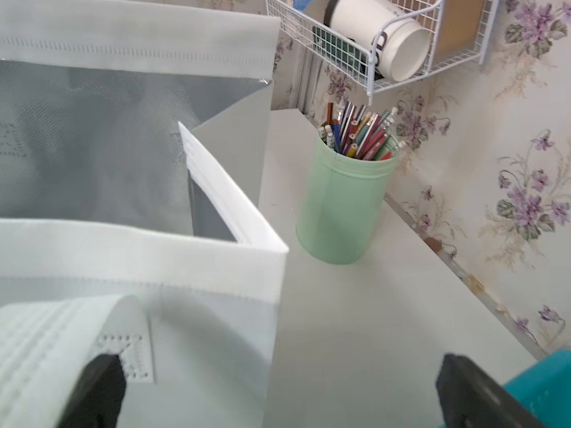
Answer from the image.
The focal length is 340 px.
### The green pen cup at (x=348, y=183) within 10cm of the fingers' ends?
Options: Yes | No
No

